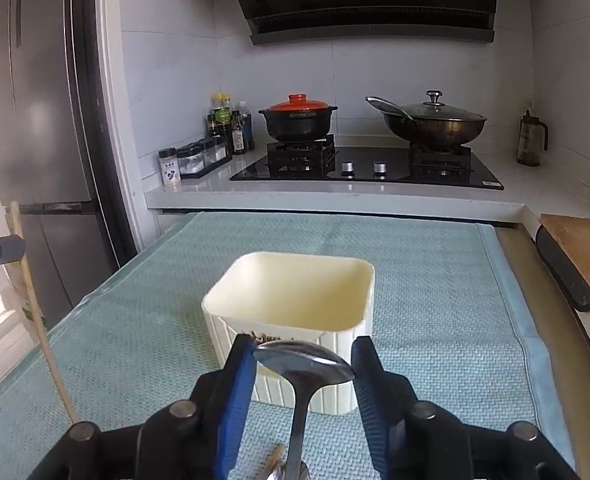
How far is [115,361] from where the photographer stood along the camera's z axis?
1.398 feet

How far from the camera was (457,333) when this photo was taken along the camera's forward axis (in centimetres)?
42.6

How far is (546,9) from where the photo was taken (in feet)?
2.331

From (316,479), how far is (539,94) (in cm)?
130.9

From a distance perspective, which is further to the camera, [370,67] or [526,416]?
[370,67]

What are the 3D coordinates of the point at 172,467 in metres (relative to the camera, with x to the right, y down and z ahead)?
(-0.025, 0.046, 0.055)

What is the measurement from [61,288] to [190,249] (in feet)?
3.253

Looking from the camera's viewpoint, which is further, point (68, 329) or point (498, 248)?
point (498, 248)

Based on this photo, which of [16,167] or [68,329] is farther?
[16,167]

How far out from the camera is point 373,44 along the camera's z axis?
1107 mm

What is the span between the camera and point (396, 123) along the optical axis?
2.968 feet

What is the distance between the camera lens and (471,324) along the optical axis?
0.437m

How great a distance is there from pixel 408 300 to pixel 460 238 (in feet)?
0.816

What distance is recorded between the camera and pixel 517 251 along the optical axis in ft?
1.967

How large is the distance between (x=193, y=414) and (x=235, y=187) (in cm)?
87.0

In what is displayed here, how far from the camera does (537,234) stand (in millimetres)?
563

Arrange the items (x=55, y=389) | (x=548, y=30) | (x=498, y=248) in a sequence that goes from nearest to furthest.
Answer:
(x=55, y=389) → (x=498, y=248) → (x=548, y=30)

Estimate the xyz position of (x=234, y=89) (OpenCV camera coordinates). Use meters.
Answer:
(-0.254, -0.625, 1.324)

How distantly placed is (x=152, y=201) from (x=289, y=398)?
2.637 ft

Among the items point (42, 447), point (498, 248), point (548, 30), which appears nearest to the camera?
point (42, 447)

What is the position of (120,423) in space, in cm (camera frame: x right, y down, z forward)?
(-20.9, 21.4, 32.9)

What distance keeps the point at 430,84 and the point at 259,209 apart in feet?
2.647

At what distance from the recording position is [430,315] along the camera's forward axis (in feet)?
1.535
